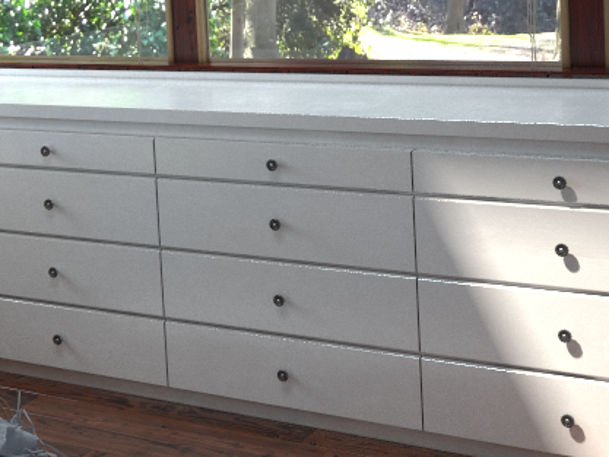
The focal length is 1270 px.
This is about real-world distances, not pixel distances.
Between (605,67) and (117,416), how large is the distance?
1728mm

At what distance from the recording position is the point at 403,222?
3.38 meters

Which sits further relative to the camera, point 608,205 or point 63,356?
point 63,356

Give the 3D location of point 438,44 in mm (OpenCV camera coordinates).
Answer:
(416, -569, 3977)

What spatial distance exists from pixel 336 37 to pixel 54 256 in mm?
1137

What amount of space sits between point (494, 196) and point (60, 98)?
1424 mm

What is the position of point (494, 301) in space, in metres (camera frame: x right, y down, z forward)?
(0.47, 0.17, 3.33)

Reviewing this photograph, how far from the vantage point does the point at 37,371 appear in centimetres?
409

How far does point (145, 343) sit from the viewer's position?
3.84m

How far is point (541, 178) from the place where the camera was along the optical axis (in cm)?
320

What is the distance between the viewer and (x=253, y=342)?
3670 mm

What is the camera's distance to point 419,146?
3.33m

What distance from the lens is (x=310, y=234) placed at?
3.51 m

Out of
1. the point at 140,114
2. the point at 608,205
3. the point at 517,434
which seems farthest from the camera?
the point at 140,114

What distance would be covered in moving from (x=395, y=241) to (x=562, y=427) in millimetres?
593

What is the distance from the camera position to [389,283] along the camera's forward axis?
344 centimetres

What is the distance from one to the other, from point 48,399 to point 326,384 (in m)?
0.89

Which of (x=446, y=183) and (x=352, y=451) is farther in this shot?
(x=352, y=451)

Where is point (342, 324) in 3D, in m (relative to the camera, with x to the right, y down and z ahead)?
(0.10, 0.25, 3.53)

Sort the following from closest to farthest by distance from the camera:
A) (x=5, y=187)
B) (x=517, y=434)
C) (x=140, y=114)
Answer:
(x=517, y=434) → (x=140, y=114) → (x=5, y=187)

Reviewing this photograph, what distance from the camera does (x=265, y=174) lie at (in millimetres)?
3524

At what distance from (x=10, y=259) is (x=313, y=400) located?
1.07 meters
